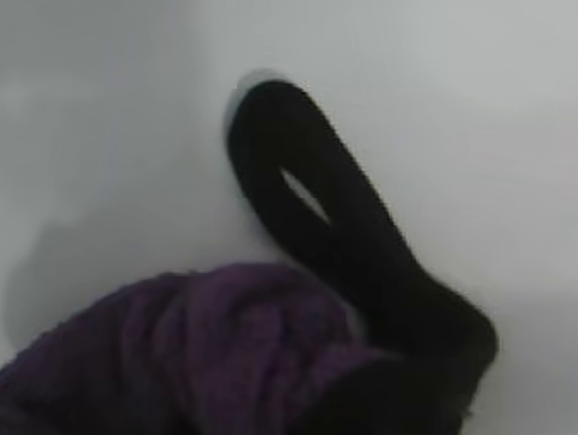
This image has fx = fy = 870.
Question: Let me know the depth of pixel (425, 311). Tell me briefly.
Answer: 13.5 centimetres, roughly.

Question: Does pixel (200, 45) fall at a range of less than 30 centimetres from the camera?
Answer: yes

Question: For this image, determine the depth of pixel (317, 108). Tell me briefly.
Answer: Maybe 14.8 centimetres.

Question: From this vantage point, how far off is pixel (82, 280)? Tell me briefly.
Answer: Close to 14.7 centimetres.

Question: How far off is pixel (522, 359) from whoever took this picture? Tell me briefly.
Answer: Maybe 13.7 centimetres.

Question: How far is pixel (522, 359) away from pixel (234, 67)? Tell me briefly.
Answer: Close to 6.7 centimetres.

